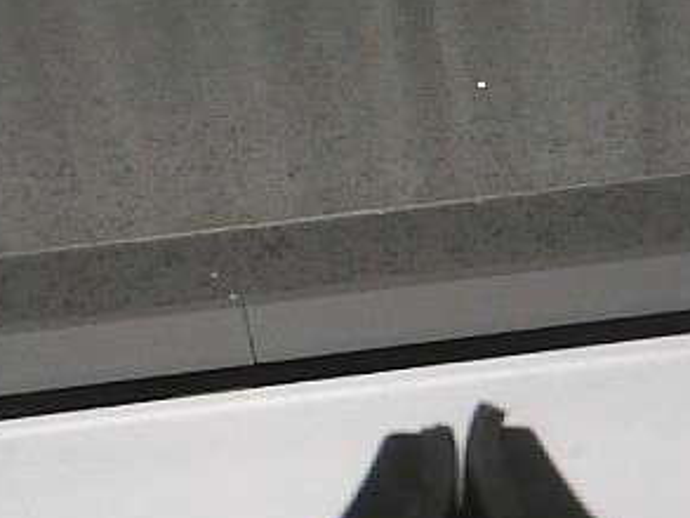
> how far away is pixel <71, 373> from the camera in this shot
Approx. 61.6 centimetres
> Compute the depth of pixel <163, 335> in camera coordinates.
Approx. 60.3 centimetres
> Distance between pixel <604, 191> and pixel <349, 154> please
Approx. 14.8 centimetres
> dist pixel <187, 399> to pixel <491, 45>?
Approx. 31.3 centimetres
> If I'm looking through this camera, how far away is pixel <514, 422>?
Approx. 55.5 centimetres
